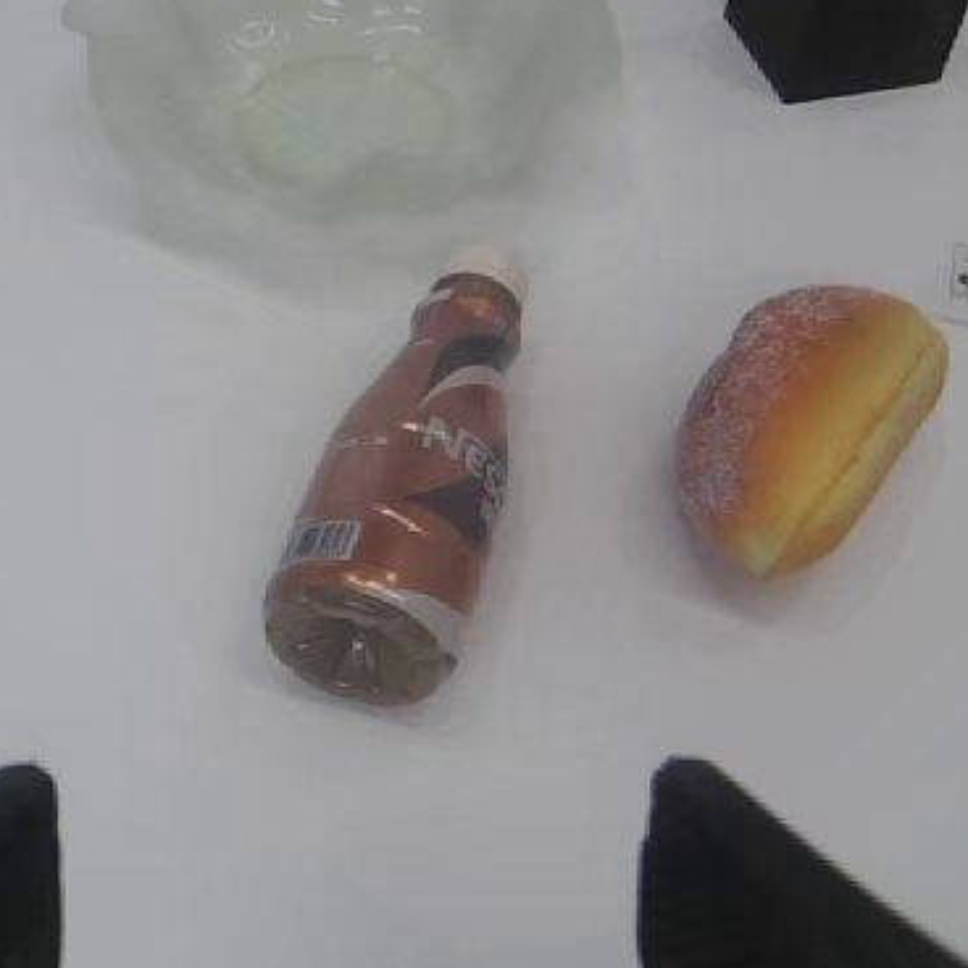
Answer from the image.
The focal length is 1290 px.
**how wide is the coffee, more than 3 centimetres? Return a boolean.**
True

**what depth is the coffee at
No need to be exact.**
The camera sees the coffee at a depth of 35 centimetres.

